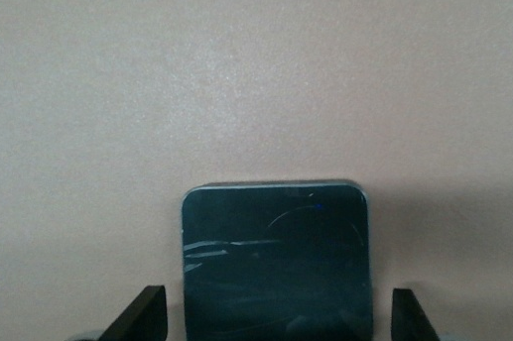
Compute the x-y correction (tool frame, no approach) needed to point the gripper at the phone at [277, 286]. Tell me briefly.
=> 0.0 inches left and 0.5 inches up should do it.
